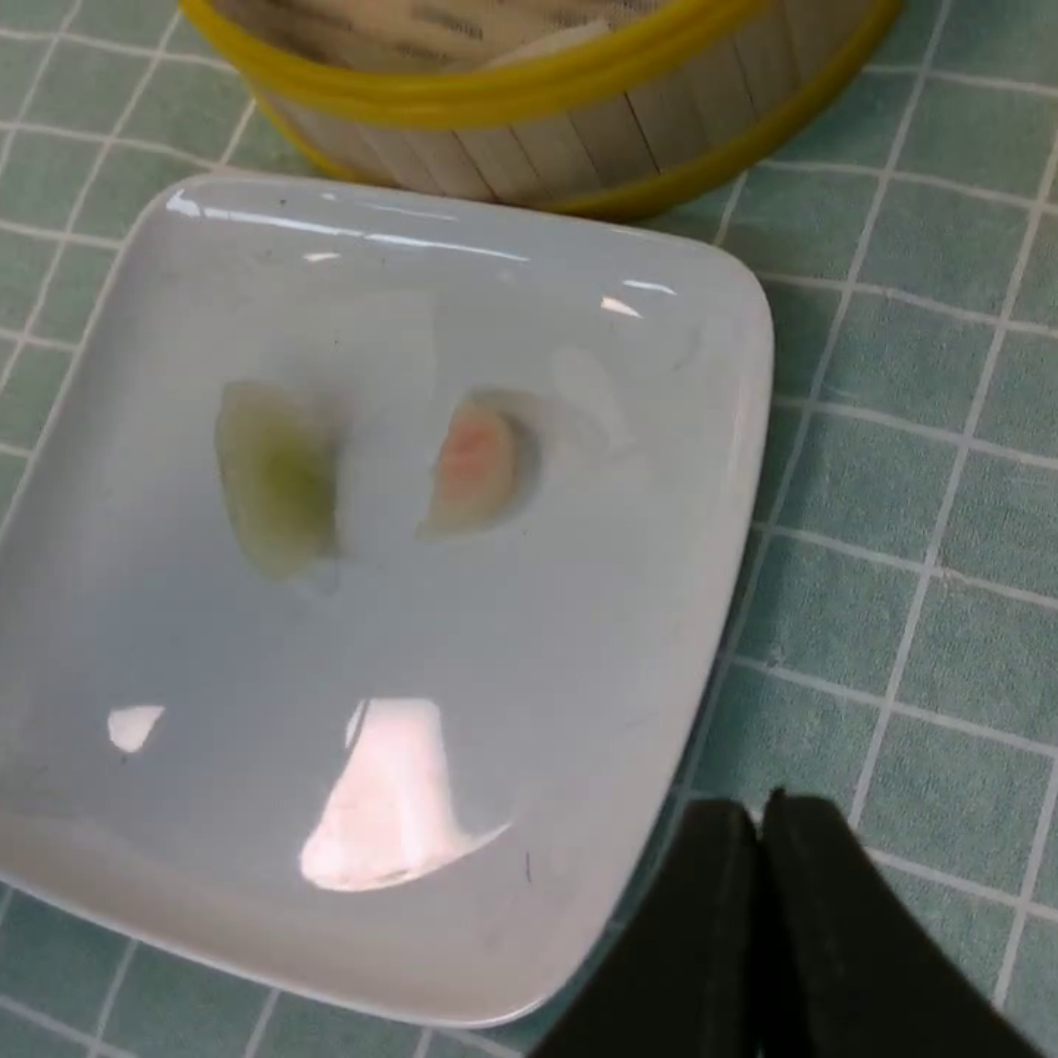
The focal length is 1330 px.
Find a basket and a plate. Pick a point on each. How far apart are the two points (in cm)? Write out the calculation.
Basket: at (588, 108), depth ≈ 38.3 cm
Plate: at (321, 773), depth ≈ 39.4 cm
Offset in the image plane ≈ 20.9 cm
Depth offset = 39.4 - 38.3 = 1.1 cm
Straight-line distance = √(offset in the image plane² + depth offset²) = √(20.9² + 1.1²) = 20.9 cm
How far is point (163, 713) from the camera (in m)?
0.411
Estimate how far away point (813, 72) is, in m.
0.413
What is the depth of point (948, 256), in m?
0.398
